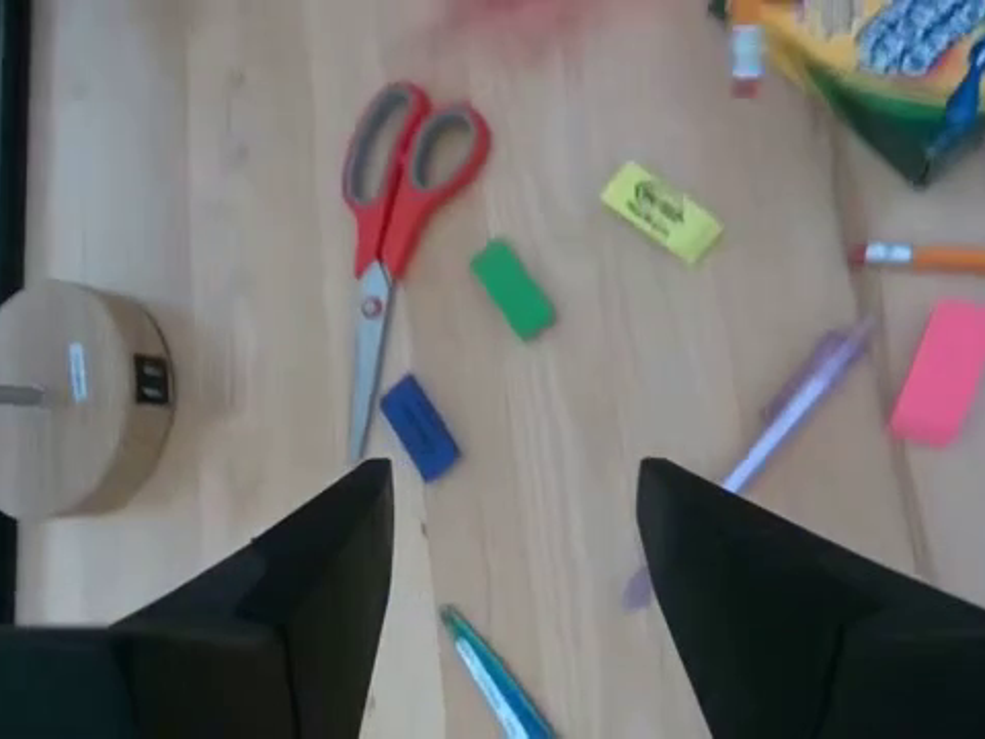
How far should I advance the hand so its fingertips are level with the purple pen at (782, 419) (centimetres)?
12.6 centimeters

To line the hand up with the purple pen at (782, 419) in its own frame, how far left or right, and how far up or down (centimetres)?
Right by 10.8 centimeters, down by 4.2 centimeters

